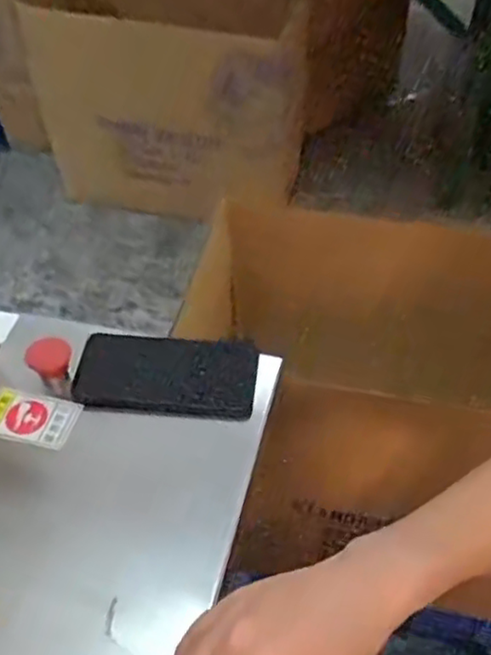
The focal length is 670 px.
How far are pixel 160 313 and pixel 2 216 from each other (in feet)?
2.261

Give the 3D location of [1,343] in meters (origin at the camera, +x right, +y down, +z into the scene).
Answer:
(-0.232, 0.018, 0.651)

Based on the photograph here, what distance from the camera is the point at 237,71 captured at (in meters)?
1.604

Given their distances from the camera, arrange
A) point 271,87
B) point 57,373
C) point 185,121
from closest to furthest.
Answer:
1. point 57,373
2. point 271,87
3. point 185,121

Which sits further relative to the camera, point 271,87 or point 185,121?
point 185,121

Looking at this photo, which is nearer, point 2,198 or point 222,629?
point 222,629

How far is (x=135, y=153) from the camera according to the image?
6.442ft

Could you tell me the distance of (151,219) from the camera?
2.069 m

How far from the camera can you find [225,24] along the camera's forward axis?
157.5 centimetres

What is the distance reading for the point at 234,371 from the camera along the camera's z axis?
0.621m

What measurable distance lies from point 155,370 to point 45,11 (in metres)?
1.328

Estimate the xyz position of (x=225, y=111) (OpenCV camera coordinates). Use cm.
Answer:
(-4.7, -51.2, 175.0)

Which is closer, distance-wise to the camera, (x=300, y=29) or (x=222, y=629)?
(x=222, y=629)

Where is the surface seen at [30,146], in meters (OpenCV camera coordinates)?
(-0.597, -0.486, 1.997)

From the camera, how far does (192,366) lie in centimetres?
62.0

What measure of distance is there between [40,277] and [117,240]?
0.337 metres

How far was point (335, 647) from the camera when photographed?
1.080 feet

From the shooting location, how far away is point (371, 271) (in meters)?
1.155

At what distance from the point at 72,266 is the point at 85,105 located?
0.419m

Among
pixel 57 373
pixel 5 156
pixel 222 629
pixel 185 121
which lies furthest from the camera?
pixel 5 156

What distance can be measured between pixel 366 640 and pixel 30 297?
1.663 m

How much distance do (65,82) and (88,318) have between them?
57.4 centimetres

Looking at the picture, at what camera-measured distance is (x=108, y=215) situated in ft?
6.885
